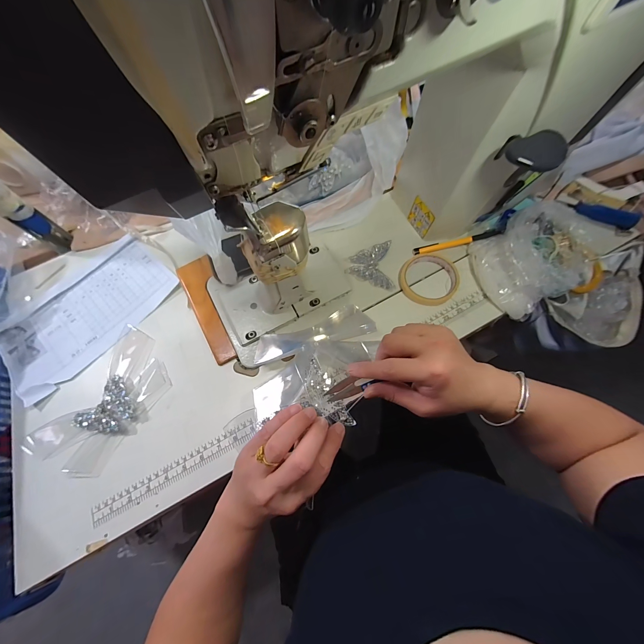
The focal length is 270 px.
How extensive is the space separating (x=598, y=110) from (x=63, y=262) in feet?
2.848

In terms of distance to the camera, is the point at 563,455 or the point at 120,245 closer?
the point at 563,455

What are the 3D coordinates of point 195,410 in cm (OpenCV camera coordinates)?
(-18.7, 13.0, 40.5)

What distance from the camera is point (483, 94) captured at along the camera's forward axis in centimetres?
27.9

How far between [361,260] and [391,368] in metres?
0.267

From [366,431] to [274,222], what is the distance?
0.473m

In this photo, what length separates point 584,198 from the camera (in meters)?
0.500

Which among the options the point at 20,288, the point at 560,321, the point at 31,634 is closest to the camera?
the point at 560,321

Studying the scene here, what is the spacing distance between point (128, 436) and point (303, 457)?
0.327m

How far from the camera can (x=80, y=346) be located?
464 mm

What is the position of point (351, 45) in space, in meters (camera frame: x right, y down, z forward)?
(0.015, -0.139, 0.138)

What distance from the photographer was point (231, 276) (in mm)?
445

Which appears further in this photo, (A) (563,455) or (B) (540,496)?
(B) (540,496)

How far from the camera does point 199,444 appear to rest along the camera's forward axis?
38.4cm

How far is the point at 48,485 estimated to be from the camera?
1.223ft

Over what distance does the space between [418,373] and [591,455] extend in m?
0.214

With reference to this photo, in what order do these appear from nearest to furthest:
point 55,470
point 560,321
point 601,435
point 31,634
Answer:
point 601,435, point 55,470, point 560,321, point 31,634

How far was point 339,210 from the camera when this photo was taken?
0.493 m

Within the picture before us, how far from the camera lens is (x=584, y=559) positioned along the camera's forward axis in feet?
0.624

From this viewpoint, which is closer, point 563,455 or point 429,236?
point 563,455

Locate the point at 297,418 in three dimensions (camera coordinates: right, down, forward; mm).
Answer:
(-21, 84, 238)

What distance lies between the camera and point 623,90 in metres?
0.309

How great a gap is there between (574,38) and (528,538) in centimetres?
37.8
